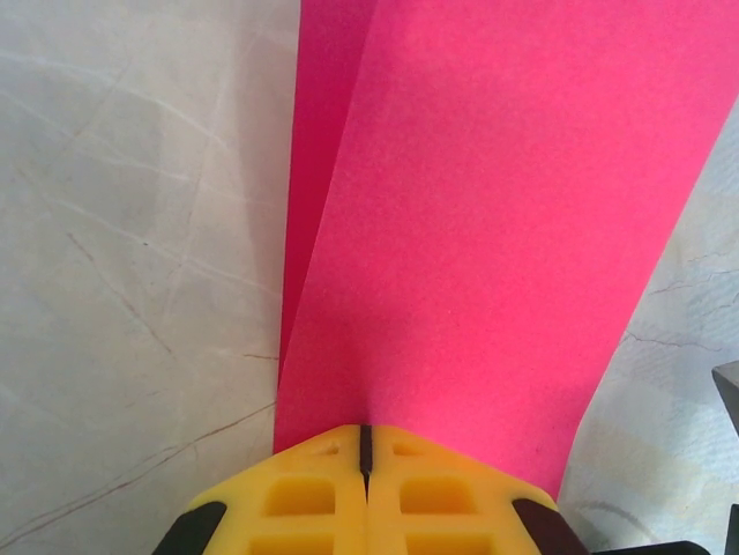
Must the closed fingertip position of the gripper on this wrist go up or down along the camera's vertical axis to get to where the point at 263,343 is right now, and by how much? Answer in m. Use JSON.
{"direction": "up", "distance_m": 0.024}

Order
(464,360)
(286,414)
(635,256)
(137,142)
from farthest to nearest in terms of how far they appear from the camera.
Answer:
(635,256) > (464,360) > (286,414) > (137,142)

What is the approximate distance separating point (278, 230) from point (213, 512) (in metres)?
0.043

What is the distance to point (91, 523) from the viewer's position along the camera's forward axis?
0.068 m

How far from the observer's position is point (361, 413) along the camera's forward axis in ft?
0.299

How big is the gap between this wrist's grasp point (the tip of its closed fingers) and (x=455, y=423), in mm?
25

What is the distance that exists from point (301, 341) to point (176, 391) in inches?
0.87

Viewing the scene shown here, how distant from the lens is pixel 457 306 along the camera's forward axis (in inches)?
3.86

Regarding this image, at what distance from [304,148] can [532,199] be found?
0.055m

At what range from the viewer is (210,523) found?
5.8cm

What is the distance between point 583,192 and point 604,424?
0.089 meters

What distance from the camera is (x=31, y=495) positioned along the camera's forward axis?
0.063 m

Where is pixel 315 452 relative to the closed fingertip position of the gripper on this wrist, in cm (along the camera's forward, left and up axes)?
(-1.6, 0.9, 0.6)

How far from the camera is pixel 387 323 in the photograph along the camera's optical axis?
8.9cm

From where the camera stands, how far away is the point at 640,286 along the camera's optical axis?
0.464 feet

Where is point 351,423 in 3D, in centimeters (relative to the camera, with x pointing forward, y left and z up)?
(9.0, 0.2, -2.9)

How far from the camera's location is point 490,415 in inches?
4.46

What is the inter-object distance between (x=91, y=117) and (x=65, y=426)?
43 millimetres

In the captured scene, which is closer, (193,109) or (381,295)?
(193,109)

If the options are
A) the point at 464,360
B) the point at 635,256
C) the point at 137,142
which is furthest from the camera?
the point at 635,256

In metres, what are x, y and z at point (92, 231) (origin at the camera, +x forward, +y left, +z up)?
(0.061, 0.037, 0.006)

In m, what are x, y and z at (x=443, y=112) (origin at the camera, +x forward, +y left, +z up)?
(0.084, -0.015, 0.031)

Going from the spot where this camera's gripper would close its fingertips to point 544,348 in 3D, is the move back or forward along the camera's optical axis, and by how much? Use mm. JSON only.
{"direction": "forward", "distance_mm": 26}

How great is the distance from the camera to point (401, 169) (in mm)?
83

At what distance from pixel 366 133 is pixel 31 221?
0.051 m

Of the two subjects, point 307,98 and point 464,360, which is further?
point 464,360

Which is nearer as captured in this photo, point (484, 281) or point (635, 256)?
point (484, 281)
